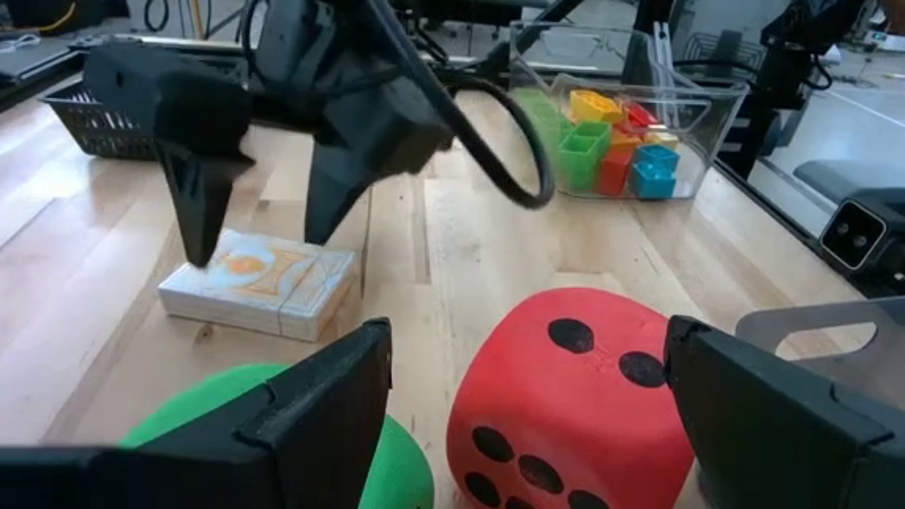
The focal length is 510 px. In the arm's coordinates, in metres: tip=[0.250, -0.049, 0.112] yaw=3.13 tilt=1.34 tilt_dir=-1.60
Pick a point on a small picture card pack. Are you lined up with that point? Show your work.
Small picture card pack: pixel (262, 282)
Where the gripper would land if it went straight down: below the picture
Offset right in the picture ≈ -0.131 m
Offset up in the picture ≈ 0.155 m
Picture right, in the arm's axes = (cos(yaw), sin(yaw)) = (cos(3.13), sin(3.13)) = (-1.000, 0.012)
Picture up, in the arm's axes = (-sin(yaw), cos(yaw)) = (-0.012, -1.000)
Move = offset right * picture right + offset up * picture up = -0.131 * (-1.000, 0.012) + 0.155 * (-0.012, -1.000) = (0.129, -0.157) m
New position = tip + move = (0.250, -0.049) + (0.129, -0.157) = (0.379, -0.206) m
Length of the move = sqrt(0.129^2 + (-0.157)^2) = 0.203 m
Lined up (within 0.02 m)? 0.203 >= 0.02, so no
